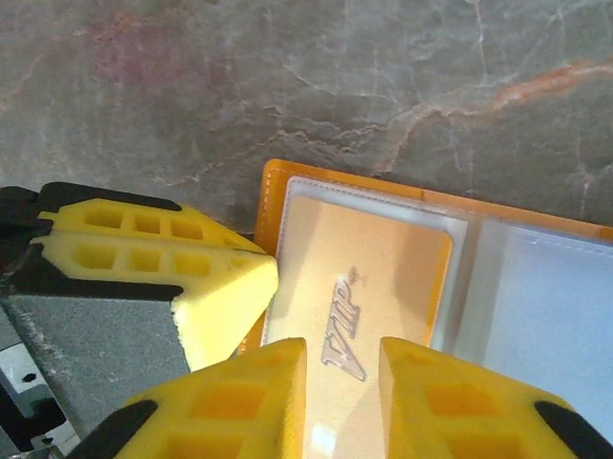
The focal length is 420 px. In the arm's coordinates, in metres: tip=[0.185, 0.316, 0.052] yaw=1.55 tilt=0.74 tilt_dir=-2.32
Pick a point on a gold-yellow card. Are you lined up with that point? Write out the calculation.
Gold-yellow card: at (363, 274)
Where the gripper would land, going straight down: (401, 326)
Gap right in the image ≈ -0.012 m
Gap up in the image ≈ 0.014 m
Image right, in the arm's axes = (cos(yaw), sin(yaw)) = (cos(1.55), sin(1.55)) = (0.021, 1.000)
Image up, in the arm's axes = (-sin(yaw), cos(yaw)) = (-1.000, 0.021)
Move = gap right × image right + gap up × image up = -0.012 × (0.021, 1.000) + 0.014 × (-1.000, 0.021) = (-0.014, -0.012) m
Goal = tip + move = (0.185, 0.316) + (-0.014, -0.012) = (0.171, 0.304) m
Length of the move = √((-0.014)² + (-0.012)²) = 0.018 m
Lined up (within 0.02 m)? 0.018 < 0.02, so yes
